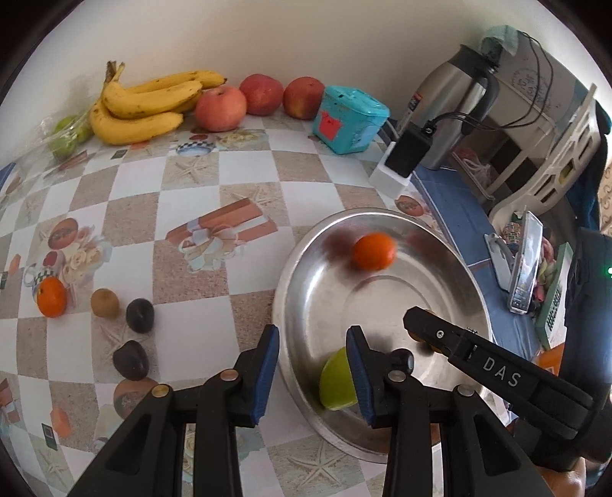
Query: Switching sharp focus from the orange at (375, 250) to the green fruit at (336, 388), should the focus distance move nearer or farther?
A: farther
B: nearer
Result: B
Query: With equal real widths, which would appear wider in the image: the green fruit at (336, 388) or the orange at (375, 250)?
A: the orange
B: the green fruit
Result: B
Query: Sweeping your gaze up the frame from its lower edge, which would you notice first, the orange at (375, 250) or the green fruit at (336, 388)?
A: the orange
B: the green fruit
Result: B
